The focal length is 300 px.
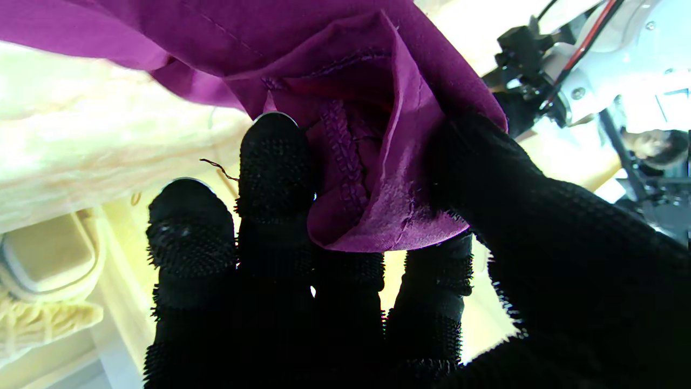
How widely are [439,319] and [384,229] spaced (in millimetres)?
42

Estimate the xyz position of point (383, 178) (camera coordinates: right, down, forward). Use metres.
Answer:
(0.011, -0.005, 0.078)

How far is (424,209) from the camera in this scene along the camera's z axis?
9.1cm

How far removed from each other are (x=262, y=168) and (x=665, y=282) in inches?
3.35

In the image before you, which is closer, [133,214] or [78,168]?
[78,168]

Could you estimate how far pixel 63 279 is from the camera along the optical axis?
47.9 centimetres

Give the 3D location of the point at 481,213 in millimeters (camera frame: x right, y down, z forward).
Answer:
(34, 4, 72)

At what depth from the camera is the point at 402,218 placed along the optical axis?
8.8 cm

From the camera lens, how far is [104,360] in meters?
0.445

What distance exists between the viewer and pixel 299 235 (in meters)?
0.093

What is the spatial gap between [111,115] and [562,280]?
0.355 meters

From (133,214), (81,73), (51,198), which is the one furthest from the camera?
(133,214)

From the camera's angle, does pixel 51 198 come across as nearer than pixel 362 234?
No

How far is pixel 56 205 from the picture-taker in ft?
1.361

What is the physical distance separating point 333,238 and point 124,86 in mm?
266

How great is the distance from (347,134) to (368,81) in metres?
0.018

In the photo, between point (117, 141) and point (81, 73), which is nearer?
point (81, 73)

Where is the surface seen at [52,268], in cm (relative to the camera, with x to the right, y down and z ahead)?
(-47.3, 11.6, 47.6)

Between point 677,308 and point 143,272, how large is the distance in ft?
2.181

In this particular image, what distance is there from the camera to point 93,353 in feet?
1.461

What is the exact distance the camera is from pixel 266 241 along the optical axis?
3.60 inches

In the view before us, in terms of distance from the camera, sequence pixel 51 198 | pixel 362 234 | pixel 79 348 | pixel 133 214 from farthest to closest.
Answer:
pixel 133 214 > pixel 79 348 > pixel 51 198 > pixel 362 234

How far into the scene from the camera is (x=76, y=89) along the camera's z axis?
22.7 centimetres
